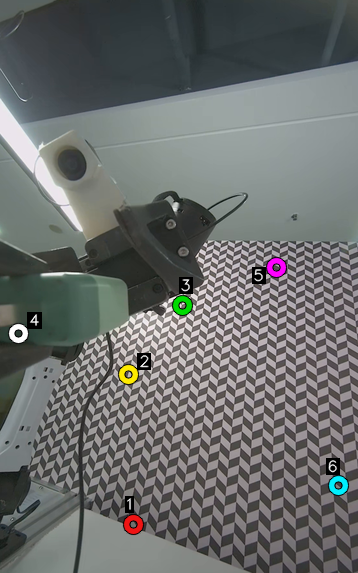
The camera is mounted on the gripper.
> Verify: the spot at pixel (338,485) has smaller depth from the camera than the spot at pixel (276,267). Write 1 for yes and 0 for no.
1
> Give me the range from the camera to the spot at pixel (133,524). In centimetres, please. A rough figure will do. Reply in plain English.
Around 50 centimeters.
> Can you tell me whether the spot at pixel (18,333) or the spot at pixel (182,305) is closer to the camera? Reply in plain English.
It looks like the spot at pixel (18,333) is nearer.
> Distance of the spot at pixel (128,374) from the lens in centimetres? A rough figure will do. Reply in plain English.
I'd estimate 68 centimeters.
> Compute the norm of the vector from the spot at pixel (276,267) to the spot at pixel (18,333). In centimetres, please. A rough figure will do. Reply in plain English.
That's roughly 78 centimeters.
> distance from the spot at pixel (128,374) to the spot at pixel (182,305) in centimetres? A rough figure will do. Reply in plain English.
roughly 28 centimeters
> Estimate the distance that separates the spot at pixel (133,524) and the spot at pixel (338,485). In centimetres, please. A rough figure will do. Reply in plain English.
roughly 46 centimeters
